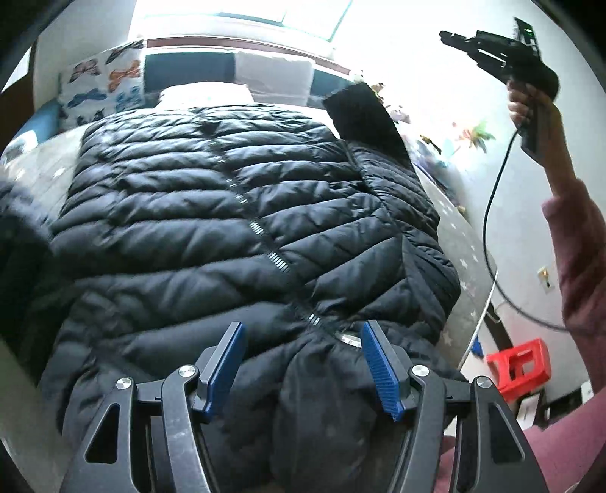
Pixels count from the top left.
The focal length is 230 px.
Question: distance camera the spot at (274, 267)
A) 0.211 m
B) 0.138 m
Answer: A

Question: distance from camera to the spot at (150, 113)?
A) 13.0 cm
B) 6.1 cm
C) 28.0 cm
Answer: C

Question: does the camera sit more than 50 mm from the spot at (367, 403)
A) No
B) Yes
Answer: B

